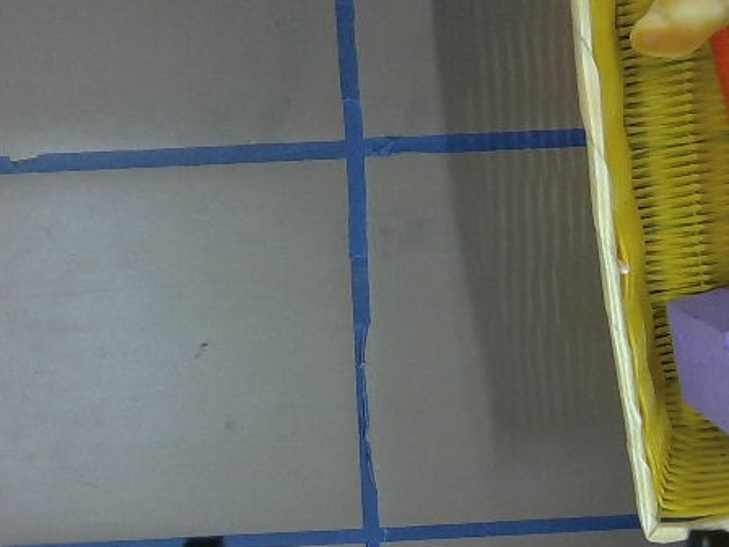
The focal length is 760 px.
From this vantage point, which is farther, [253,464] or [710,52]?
[253,464]

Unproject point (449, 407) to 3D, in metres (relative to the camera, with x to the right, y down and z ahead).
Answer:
(0.051, 0.080, 0.449)

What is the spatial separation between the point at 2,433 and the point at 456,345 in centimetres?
27.6

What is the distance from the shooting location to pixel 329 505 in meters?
0.465

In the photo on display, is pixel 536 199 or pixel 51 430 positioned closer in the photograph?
pixel 536 199

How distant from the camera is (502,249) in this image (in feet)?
1.402

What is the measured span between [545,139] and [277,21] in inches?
6.21

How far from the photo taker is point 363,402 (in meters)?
0.449

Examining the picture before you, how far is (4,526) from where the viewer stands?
1.548ft

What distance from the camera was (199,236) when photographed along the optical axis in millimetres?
429

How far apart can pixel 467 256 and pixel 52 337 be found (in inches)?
9.61

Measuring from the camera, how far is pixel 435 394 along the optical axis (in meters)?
0.447

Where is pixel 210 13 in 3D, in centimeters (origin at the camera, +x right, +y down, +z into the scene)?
(-8.1, -13.7, 40.3)

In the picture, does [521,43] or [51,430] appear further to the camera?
[51,430]

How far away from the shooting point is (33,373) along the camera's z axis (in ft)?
1.474

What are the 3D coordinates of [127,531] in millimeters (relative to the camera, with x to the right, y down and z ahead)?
(-146, 159, 471)

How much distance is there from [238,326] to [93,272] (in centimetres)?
8.7

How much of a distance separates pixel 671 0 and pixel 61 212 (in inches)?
13.40

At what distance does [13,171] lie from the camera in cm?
42.3

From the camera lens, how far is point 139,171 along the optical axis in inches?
16.61

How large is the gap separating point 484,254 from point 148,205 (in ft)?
0.623
